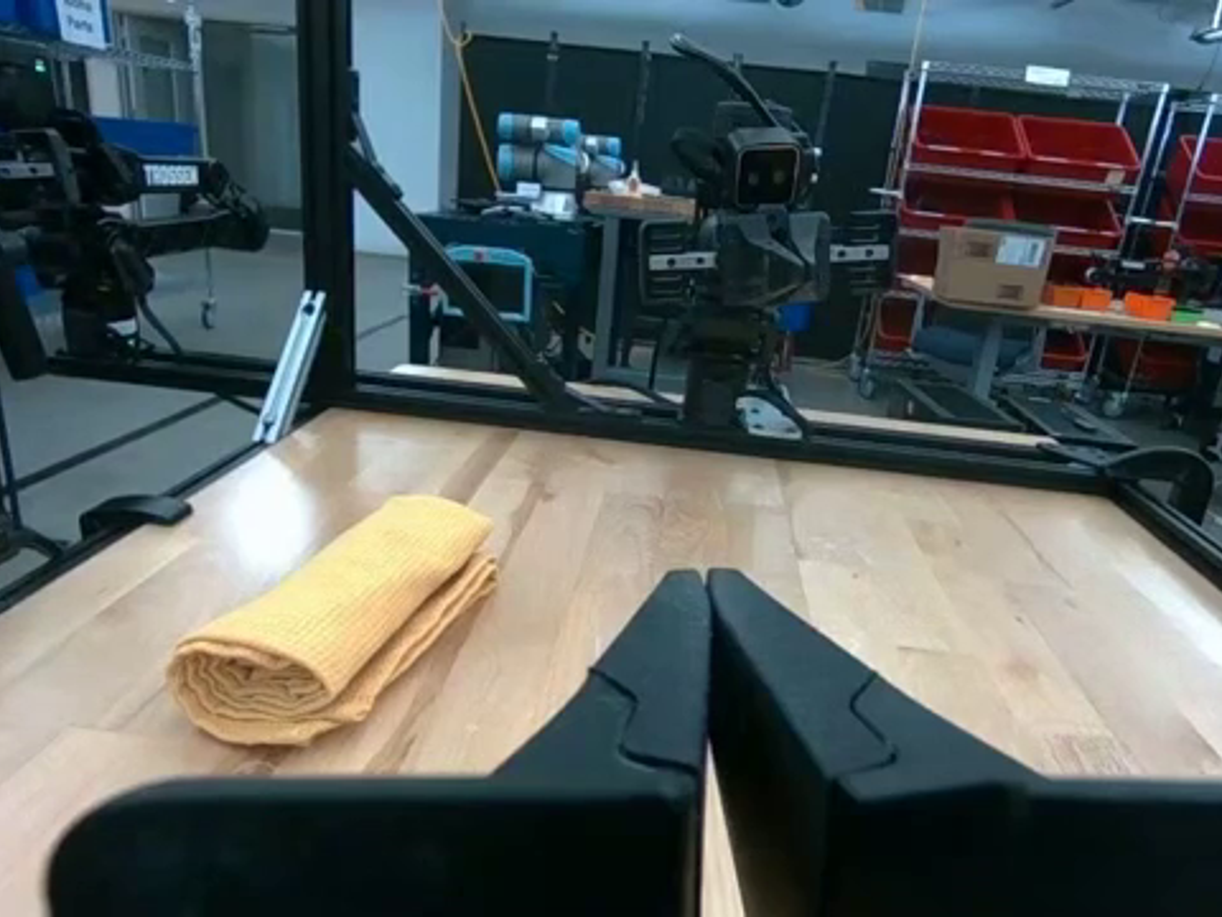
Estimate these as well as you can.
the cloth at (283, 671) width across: 0.07 m
